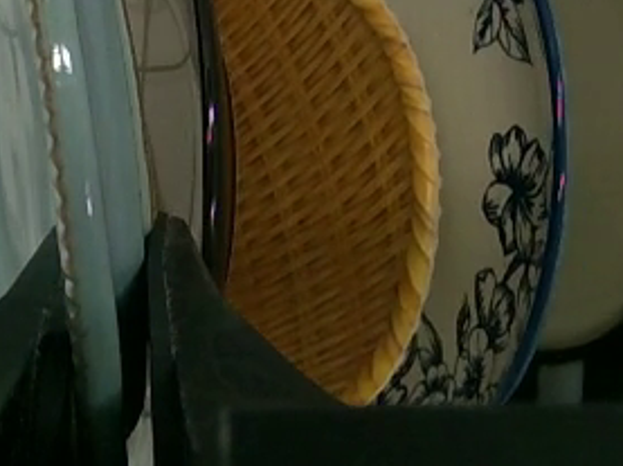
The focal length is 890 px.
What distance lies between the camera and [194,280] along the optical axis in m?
0.114

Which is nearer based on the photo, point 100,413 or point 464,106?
point 100,413

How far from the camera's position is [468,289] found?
11.70 inches

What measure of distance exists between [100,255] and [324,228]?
225mm

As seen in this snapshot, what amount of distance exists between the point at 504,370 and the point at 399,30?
0.106 metres

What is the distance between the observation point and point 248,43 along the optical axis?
1.135 feet

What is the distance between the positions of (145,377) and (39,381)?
0.100ft

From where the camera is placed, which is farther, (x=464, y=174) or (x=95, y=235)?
(x=464, y=174)

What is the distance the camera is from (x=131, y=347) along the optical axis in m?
0.111

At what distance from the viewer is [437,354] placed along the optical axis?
11.99 inches

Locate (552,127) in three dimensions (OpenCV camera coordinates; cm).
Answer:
(6.3, -2.9, 24.9)

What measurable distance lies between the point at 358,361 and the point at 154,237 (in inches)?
6.87

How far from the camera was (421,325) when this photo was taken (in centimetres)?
30.2

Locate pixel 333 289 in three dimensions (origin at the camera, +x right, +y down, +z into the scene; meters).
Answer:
(0.007, 0.019, 0.317)

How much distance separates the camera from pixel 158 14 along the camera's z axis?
0.217 metres

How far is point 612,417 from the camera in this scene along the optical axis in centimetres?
3.8

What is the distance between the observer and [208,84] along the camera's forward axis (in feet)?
0.650

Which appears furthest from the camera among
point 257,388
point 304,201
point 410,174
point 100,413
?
point 304,201

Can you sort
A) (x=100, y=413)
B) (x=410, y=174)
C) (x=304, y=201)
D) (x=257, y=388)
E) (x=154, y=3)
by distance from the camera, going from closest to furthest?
1. (x=257, y=388)
2. (x=100, y=413)
3. (x=154, y=3)
4. (x=410, y=174)
5. (x=304, y=201)

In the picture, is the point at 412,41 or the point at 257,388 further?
the point at 412,41

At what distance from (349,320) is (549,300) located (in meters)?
0.083

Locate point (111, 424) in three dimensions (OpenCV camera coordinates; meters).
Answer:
(-0.023, 0.022, 0.103)

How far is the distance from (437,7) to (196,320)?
22.6cm
